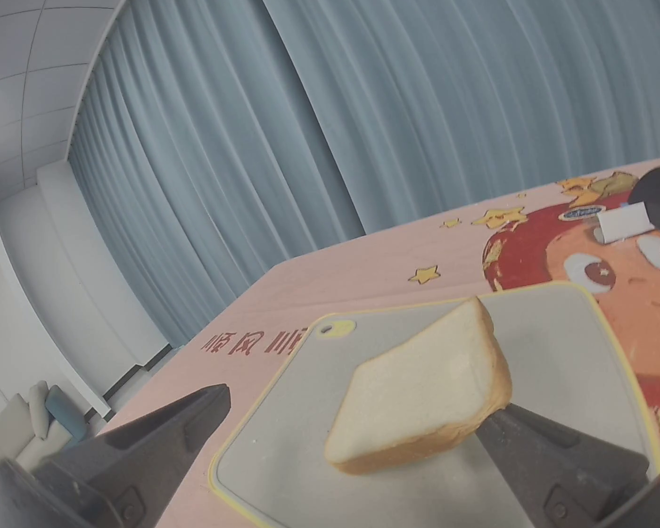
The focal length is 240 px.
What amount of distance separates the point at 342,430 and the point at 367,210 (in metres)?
0.893

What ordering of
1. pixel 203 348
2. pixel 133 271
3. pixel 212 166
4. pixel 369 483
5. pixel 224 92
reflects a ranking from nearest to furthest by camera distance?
pixel 369 483 < pixel 203 348 < pixel 224 92 < pixel 212 166 < pixel 133 271

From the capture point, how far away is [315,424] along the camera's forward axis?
0.147 meters

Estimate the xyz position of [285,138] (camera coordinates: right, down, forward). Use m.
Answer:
(-0.191, -0.525, 0.959)

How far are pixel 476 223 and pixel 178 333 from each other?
2.889 metres

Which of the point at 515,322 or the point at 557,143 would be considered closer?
the point at 515,322

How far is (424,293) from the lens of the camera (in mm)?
232

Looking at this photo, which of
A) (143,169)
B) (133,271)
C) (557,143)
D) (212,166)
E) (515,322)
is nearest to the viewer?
(515,322)

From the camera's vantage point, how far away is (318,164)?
937 millimetres

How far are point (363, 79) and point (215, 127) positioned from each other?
773mm

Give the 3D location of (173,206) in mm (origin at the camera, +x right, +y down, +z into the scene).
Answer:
(-1049, -384, 1465)

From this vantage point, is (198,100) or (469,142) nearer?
(469,142)

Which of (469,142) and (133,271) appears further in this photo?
(133,271)

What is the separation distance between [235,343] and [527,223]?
1.382 ft

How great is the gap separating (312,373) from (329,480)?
0.097 meters

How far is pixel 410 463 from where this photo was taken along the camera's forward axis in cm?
9.3

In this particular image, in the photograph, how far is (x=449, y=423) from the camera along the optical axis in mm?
75

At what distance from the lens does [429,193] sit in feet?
2.896

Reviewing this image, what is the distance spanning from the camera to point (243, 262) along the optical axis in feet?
4.734

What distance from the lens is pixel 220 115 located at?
1.013 meters

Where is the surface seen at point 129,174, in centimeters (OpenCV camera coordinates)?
(-152.0, -68.0, 149.2)

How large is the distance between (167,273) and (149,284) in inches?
20.43

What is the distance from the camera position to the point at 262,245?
132.5cm
